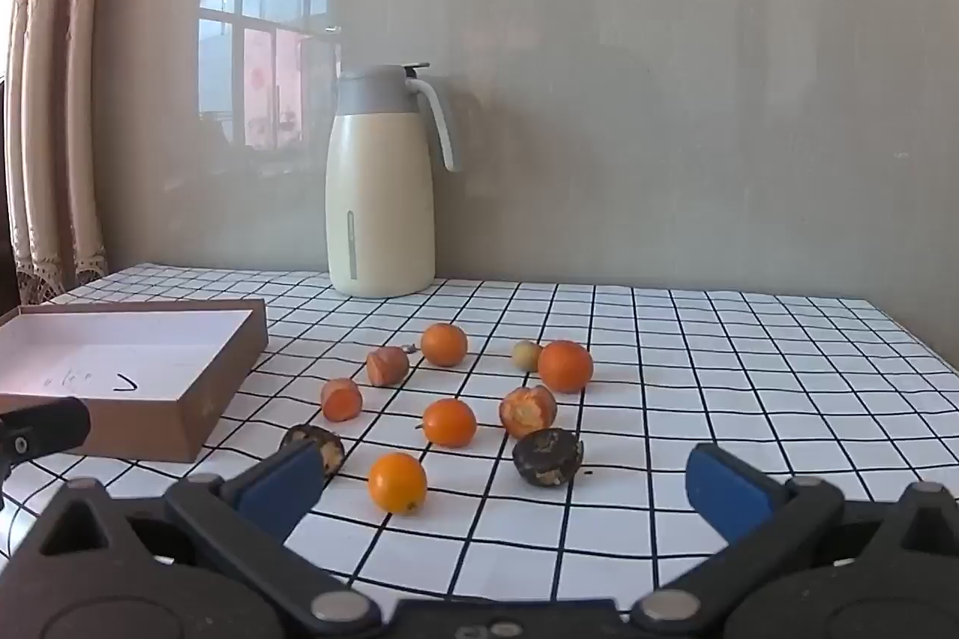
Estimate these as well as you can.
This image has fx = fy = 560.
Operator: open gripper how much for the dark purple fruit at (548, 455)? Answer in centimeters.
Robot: roughly 4.0 centimeters
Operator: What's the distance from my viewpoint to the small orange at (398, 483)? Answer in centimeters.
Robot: roughly 28.4 centimeters
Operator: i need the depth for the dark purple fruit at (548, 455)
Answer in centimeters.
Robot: roughly 31.2 centimeters
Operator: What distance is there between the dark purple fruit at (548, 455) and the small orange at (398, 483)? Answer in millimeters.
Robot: roughly 86 millimeters
